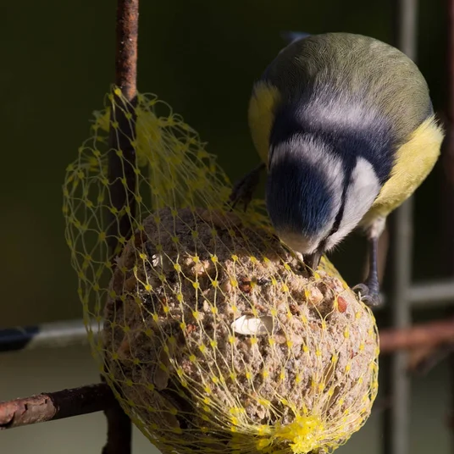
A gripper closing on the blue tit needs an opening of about 5.0 cm.
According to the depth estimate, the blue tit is 32.1 cm from the camera.
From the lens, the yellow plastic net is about 27.3 cm away.
